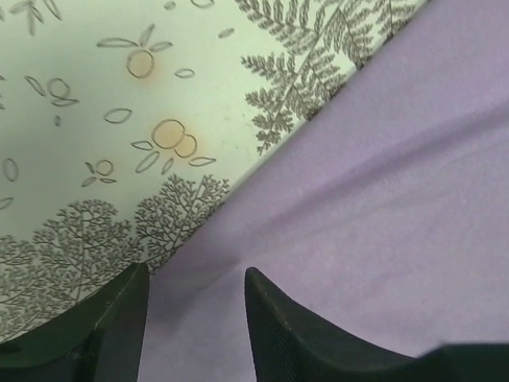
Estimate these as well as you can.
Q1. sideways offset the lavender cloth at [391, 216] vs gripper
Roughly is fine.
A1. About 9 centimetres right, I think.

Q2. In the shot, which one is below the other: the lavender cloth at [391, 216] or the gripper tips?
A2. The gripper tips appear below the lavender cloth at [391, 216] in the shot.

